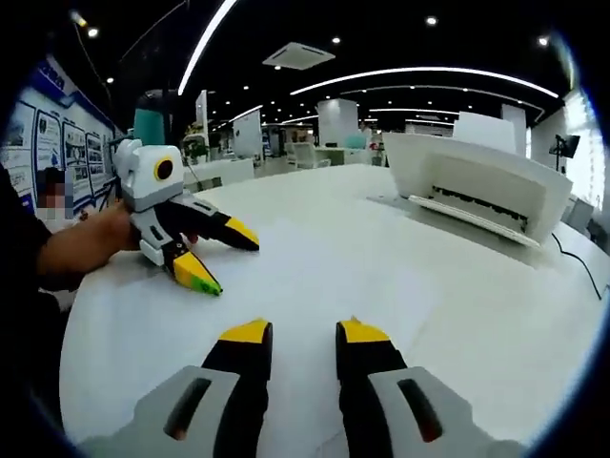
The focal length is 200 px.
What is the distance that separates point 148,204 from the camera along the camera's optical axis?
6.76 inches

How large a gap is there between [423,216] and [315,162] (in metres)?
3.13

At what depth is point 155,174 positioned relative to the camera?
16.3cm

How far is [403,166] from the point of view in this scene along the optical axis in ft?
1.22

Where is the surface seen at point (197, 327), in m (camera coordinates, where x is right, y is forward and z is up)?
(-0.083, 0.129, -0.075)

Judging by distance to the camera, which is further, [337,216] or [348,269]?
[337,216]

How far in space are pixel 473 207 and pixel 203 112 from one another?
375.2 centimetres

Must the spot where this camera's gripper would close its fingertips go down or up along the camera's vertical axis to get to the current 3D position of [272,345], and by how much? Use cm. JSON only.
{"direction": "down", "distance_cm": 2.1}

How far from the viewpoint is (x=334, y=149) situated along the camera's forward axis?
3.68 metres

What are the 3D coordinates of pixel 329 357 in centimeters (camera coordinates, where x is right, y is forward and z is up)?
(1.6, 11.0, -8.0)

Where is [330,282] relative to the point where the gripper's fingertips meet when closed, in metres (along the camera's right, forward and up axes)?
(0.013, 0.052, 0.009)

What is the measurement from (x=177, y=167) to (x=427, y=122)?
679.1 centimetres

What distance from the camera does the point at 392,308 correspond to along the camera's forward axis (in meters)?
0.14

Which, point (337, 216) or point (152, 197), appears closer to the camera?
point (152, 197)

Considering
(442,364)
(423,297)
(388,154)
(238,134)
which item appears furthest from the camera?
(238,134)

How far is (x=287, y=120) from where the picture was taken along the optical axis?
5254mm

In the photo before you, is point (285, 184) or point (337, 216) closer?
point (337, 216)

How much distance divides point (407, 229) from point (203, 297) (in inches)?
10.99

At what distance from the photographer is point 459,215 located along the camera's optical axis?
257mm

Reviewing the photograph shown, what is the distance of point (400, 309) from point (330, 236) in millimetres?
145

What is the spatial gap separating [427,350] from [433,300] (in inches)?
2.18

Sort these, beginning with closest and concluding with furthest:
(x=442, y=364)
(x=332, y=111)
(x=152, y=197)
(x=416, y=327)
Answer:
1. (x=442, y=364)
2. (x=416, y=327)
3. (x=152, y=197)
4. (x=332, y=111)

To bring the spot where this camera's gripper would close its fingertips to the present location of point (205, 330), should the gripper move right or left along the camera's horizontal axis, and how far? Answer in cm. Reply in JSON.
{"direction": "left", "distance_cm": 8.6}

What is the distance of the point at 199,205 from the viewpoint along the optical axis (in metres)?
0.22

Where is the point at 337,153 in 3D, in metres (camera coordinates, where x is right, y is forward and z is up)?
(0.668, 3.672, 1.541)

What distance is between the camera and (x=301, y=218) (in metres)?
0.33

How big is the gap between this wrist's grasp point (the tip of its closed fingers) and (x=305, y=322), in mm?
18
